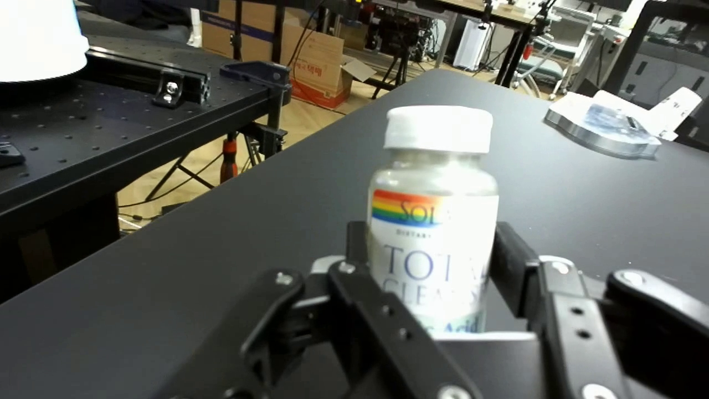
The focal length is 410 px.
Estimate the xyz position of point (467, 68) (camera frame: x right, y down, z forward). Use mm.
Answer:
(1140, -1358, 4162)

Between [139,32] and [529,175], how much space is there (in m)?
0.638

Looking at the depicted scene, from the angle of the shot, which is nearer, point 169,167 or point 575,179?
point 575,179

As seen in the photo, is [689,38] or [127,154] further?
[689,38]

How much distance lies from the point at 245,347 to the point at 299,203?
26.8 centimetres

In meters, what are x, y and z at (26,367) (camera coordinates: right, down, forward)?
(-0.156, 0.078, 0.192)

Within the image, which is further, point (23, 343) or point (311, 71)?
point (311, 71)

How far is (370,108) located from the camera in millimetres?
592

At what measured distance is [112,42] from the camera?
23.17 inches

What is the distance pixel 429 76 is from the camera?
0.831 m

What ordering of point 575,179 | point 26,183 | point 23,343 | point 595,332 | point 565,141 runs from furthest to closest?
1. point 565,141
2. point 575,179
3. point 26,183
4. point 23,343
5. point 595,332

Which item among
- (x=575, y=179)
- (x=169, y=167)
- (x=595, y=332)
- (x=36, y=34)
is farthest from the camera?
(x=169, y=167)

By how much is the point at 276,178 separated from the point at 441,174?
0.262m

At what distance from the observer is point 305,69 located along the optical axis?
2554mm

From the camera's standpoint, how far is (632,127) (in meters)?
0.745

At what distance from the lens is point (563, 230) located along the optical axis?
0.409 m

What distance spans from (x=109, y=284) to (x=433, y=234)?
0.206 meters

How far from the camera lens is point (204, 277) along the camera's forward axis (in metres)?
0.261

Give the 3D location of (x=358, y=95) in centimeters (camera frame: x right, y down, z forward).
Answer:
(1.2, -76.5, 293.3)

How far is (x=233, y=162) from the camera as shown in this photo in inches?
25.39

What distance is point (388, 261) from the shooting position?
0.143 metres

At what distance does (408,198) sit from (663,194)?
576mm

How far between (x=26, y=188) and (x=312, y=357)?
24.1 cm
